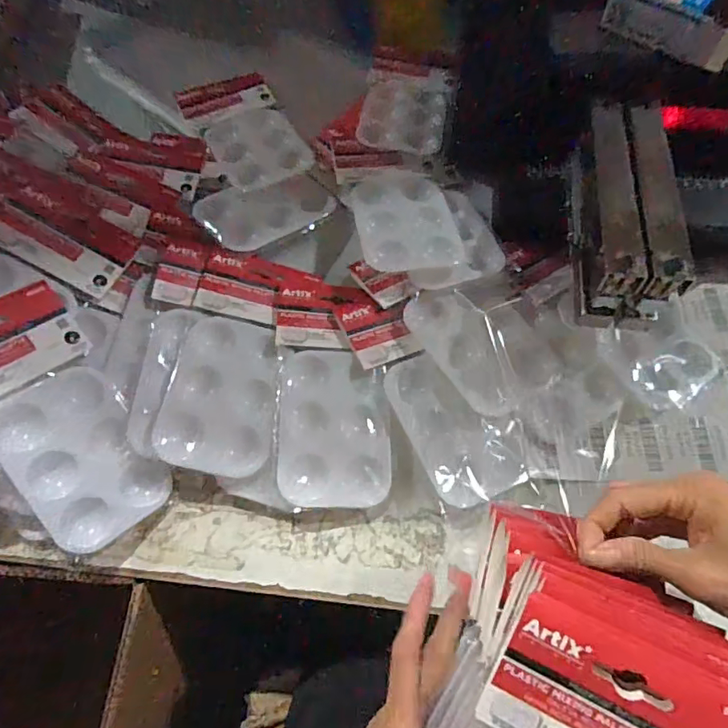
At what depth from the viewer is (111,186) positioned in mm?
470

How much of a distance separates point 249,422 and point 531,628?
0.824 feet

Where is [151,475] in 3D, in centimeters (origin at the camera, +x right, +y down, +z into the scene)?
(-16.3, 8.6, 39.0)

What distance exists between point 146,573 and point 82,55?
0.577m

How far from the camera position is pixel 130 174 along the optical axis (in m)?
0.487

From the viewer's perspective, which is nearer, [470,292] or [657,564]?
[657,564]

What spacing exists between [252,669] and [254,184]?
46.0 cm

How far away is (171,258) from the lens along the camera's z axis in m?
0.439

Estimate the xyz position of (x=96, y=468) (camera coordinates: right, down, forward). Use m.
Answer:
(-0.197, 0.077, 0.374)

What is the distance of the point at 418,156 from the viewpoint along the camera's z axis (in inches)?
19.92

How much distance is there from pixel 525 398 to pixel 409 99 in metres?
0.349

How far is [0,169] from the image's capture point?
0.423m

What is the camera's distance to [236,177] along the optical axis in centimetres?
49.7

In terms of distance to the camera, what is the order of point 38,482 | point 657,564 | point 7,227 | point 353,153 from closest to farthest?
point 657,564 < point 38,482 < point 7,227 < point 353,153

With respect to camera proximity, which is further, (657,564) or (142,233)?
(142,233)

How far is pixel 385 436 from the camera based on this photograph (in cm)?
40.4

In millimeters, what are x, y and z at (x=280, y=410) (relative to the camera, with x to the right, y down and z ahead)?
(-66, 37, 399)

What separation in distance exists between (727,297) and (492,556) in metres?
0.336

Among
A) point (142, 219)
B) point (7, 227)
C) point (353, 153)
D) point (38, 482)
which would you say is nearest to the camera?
point (38, 482)

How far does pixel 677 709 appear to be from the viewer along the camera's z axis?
0.695 ft

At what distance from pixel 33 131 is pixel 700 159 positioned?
0.601 meters

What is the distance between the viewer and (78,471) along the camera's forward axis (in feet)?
1.208
